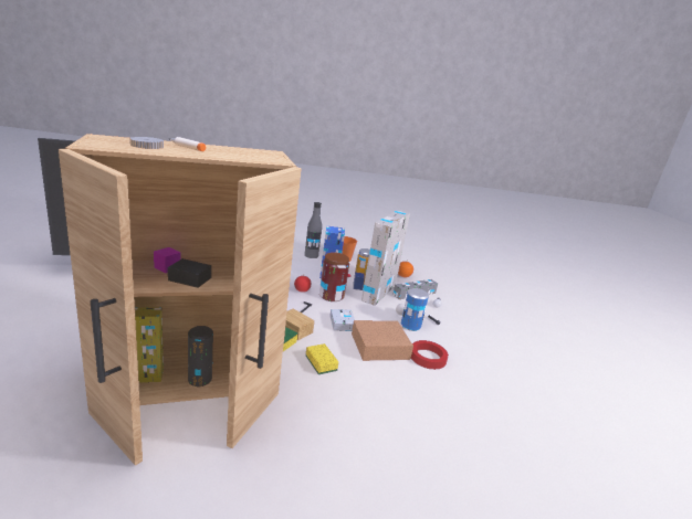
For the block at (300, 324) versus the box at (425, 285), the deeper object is the box.
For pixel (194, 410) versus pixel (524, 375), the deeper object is pixel (524, 375).
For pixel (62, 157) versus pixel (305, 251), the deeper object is pixel (305, 251).
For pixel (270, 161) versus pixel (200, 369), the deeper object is pixel (200, 369).
